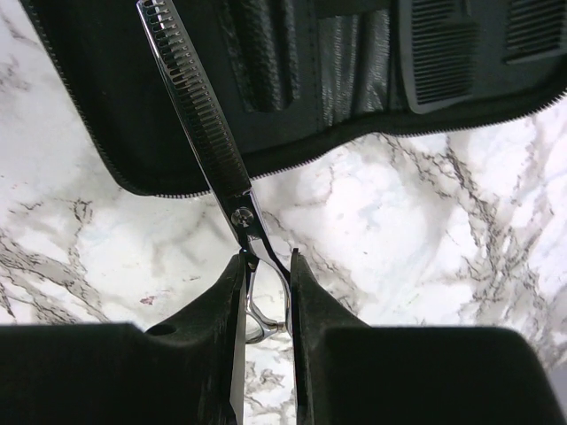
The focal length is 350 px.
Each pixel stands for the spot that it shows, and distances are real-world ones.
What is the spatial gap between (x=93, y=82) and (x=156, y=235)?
0.262ft

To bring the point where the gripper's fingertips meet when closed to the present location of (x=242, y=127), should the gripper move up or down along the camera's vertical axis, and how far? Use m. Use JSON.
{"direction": "up", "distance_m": 0.058}

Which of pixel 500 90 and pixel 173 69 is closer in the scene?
pixel 173 69

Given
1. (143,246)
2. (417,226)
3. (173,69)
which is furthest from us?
(417,226)

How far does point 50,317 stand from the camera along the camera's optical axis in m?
0.195

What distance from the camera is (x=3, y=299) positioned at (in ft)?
0.593

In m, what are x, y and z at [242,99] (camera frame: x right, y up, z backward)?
(-0.018, 0.048, -0.144)

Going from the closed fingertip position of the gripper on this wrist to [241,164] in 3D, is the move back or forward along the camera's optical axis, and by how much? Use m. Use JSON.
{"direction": "back", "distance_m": 0.021}

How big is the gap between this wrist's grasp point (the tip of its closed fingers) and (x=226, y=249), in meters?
0.055

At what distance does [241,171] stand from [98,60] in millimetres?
64

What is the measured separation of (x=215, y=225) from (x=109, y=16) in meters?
0.103

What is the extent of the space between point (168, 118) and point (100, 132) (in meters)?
0.028

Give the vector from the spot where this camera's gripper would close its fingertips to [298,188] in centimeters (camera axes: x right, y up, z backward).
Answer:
(1.3, 3.4, -3.6)

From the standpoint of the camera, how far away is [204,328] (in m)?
0.073

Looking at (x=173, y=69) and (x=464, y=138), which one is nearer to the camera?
(x=173, y=69)

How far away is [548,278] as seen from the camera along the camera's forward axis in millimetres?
300

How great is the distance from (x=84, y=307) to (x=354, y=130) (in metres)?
0.177

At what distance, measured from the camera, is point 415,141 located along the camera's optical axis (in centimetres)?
18.5

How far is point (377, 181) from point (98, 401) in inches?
7.11

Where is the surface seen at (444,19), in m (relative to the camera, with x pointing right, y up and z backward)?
(0.062, 0.077, -0.135)

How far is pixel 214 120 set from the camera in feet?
0.393

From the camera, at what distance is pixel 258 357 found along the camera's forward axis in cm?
26.4

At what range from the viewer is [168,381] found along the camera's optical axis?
0.156 ft

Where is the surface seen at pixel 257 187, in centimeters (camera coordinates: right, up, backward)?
(-1.5, 1.4, -17.8)

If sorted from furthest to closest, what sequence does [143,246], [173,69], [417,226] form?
[417,226] → [143,246] → [173,69]

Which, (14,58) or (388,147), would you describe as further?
(388,147)

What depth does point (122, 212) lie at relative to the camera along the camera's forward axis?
16.8cm
